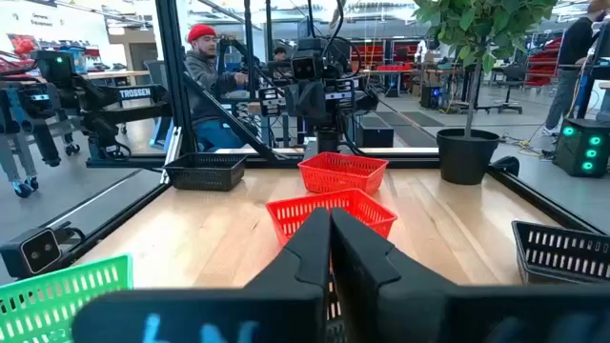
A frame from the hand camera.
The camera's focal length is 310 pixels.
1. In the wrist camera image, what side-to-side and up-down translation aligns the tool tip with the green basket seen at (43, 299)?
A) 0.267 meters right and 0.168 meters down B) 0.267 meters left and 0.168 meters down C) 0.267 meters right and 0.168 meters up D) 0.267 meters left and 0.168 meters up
B
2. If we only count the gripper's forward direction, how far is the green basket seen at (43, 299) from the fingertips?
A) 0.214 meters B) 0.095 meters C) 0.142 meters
C
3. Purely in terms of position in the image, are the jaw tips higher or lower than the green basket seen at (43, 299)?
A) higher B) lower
A
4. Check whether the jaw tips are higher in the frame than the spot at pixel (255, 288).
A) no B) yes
B
